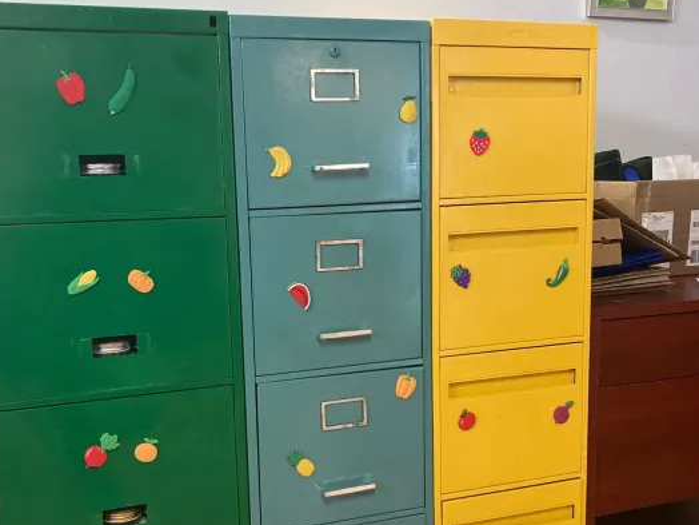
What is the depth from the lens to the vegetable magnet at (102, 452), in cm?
155.8
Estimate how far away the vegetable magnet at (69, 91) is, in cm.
144.8
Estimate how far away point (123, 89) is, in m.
1.480
